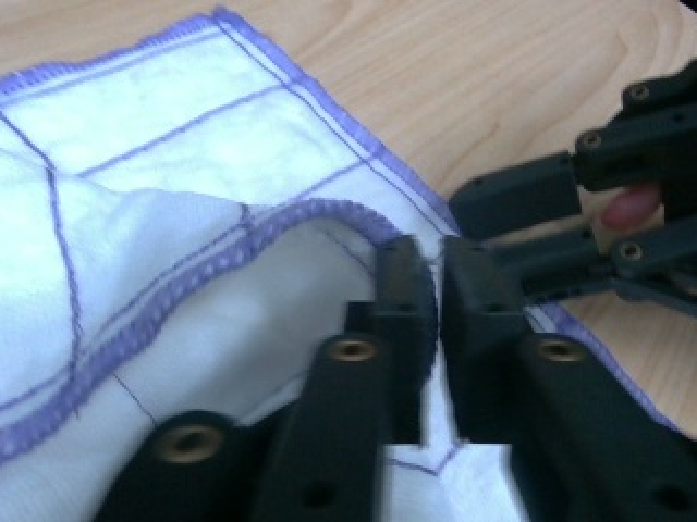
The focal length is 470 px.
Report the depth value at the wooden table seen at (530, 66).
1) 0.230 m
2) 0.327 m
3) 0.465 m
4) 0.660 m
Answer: 1) 0.230 m
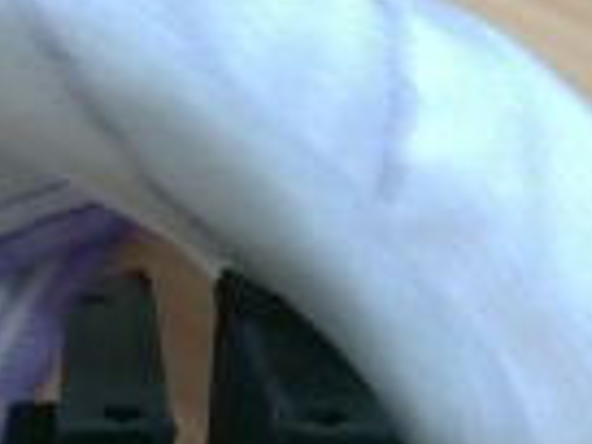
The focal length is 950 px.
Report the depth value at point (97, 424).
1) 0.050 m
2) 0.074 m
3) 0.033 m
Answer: 2) 0.074 m
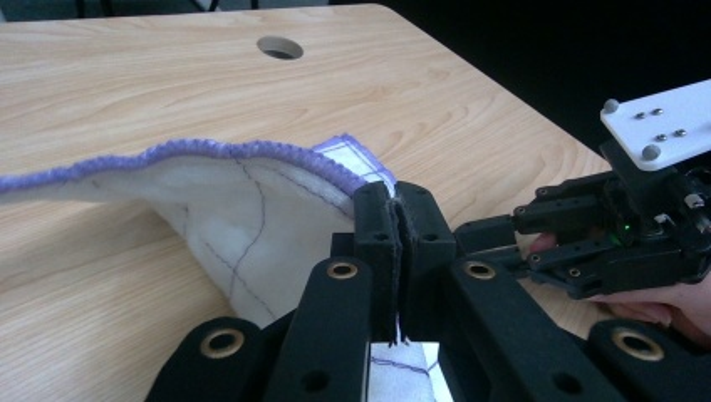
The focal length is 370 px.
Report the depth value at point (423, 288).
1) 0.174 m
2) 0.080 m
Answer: 2) 0.080 m
